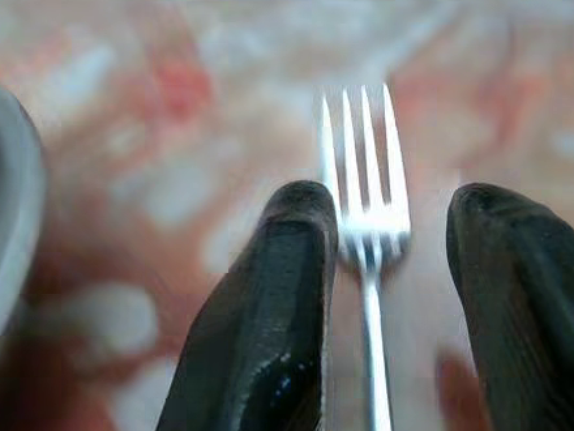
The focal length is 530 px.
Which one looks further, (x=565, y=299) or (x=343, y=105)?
(x=343, y=105)

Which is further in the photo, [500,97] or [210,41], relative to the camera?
[210,41]

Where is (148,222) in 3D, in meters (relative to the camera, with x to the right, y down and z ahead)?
(-0.039, 0.002, 0.149)

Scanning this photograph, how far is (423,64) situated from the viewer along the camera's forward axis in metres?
0.196

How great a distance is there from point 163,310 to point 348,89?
10.7 centimetres

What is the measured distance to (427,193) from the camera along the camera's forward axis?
15.1 centimetres

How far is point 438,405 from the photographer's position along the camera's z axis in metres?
0.105

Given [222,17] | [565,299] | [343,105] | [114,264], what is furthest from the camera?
[222,17]

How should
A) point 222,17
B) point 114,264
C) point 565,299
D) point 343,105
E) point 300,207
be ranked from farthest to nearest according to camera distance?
point 222,17 > point 343,105 > point 114,264 > point 300,207 > point 565,299

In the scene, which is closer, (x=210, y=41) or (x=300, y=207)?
(x=300, y=207)

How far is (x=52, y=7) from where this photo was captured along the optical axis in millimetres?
291

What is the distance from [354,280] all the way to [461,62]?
11.0cm

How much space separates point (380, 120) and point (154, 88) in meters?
0.095

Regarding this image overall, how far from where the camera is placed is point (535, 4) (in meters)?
0.224

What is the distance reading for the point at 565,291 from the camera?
0.060 metres

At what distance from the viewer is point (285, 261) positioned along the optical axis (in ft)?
0.221

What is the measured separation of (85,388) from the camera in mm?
119

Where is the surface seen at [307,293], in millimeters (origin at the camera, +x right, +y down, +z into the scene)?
(2, 9, 63)

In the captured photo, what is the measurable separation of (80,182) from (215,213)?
0.051 meters

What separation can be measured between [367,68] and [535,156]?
2.95 inches

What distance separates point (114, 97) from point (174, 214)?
85mm

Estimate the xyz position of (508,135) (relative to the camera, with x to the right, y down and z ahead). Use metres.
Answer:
(0.068, -0.025, 0.158)

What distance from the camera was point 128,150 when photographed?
0.181 m
